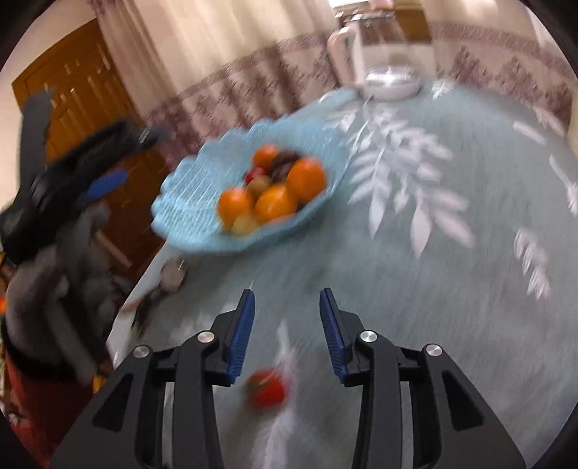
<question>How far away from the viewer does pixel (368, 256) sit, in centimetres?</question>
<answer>Approx. 16.7 centimetres.</answer>
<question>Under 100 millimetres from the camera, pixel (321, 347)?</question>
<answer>No.</answer>
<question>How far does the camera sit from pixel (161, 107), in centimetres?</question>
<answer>Approx. 106.5 centimetres.</answer>
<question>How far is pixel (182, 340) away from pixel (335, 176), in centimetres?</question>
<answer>Approx. 20.1 centimetres.</answer>
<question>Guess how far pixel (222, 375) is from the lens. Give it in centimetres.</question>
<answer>Approx. 6.1 centimetres.</answer>
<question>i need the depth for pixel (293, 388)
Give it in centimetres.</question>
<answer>Approx. 12.5 centimetres.</answer>
